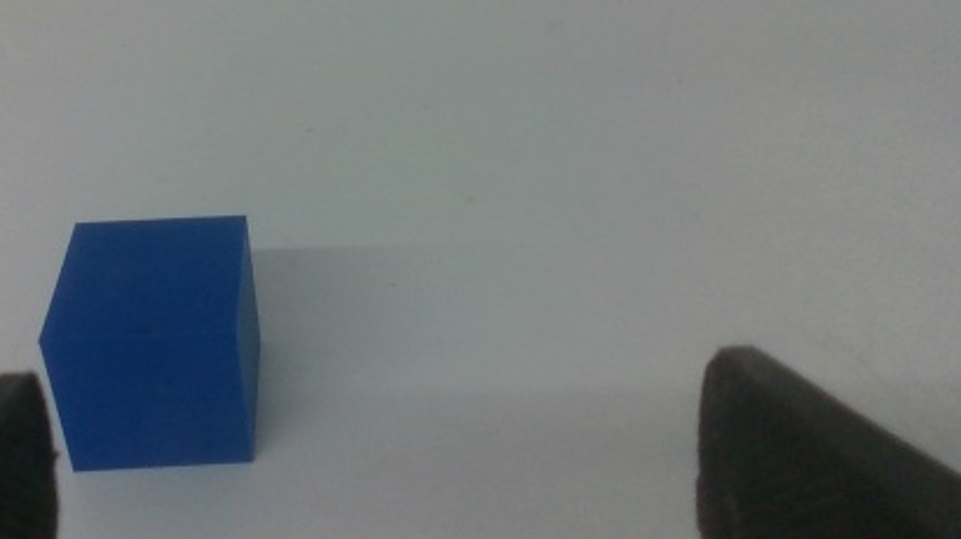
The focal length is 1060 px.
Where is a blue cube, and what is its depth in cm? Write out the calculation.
Pixel: (153, 340)
Endpoints: (144, 222), (156, 468)
Apparent size = √((156 − 144)² + (468 − 222)²) = 246 px
Physical size ≈ 6.8 cm
Distance = focal length × physical size / apparent size = 1060 × 6.8 / 246 = 29.3 cm
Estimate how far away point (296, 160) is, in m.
0.424
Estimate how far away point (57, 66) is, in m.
0.499
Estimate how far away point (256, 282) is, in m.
0.363
